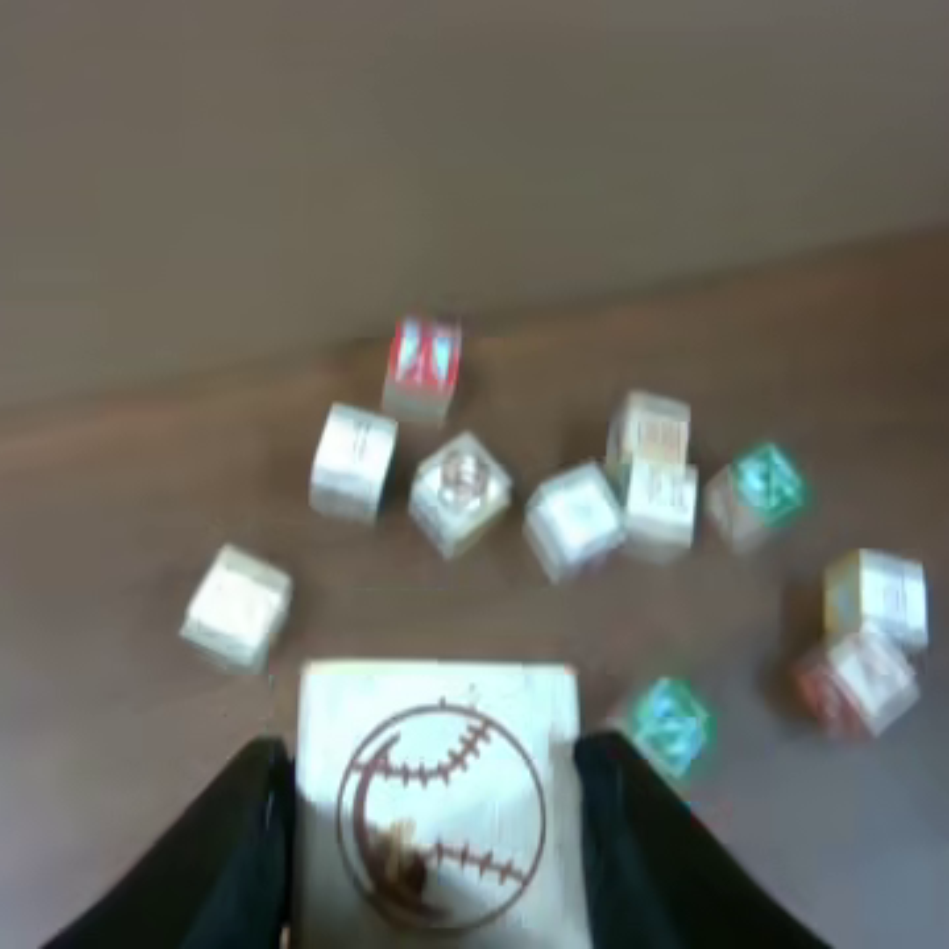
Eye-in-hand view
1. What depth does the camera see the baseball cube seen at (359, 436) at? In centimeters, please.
The z-distance from the camera to the baseball cube seen at (359, 436) is 36.4 centimeters.
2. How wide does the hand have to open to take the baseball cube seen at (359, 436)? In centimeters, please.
The true width of the baseball cube seen at (359, 436) is 3.0 centimeters.
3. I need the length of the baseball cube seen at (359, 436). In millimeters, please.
The true length of the baseball cube seen at (359, 436), not its pixel size, is 46 millimeters.
